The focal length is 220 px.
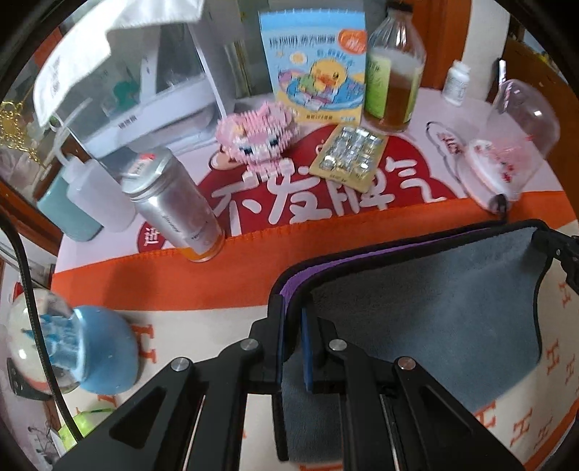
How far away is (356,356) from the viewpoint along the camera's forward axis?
69 mm

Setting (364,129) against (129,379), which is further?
(364,129)

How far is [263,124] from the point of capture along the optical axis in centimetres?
19.6

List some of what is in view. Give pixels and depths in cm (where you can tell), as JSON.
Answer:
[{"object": "duck box", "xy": [315, 62], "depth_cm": 19.7}, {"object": "glass bottle", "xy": [394, 73]}, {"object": "silver can", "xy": [177, 207], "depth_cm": 15.4}, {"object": "blister pack", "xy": [347, 156], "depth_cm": 24.7}, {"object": "towel", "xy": [427, 312], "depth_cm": 14.7}, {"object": "snow globe", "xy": [72, 348]}]

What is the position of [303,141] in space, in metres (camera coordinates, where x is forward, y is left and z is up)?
(0.274, -0.020, 0.139)

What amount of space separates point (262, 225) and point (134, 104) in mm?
238

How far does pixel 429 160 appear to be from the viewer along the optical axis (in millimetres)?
243

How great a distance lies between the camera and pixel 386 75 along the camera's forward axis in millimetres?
188

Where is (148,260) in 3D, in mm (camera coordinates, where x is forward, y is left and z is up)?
(228, 167, -18)

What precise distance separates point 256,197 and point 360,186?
4.60 inches

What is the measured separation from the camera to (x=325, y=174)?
0.788 ft

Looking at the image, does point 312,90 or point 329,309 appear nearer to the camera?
point 329,309

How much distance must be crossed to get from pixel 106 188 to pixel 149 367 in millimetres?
222

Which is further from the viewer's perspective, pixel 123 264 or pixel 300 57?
pixel 123 264

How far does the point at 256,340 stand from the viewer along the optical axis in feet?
0.256

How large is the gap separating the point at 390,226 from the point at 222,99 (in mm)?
255

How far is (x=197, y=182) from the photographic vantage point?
10.64 inches

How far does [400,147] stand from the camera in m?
0.255
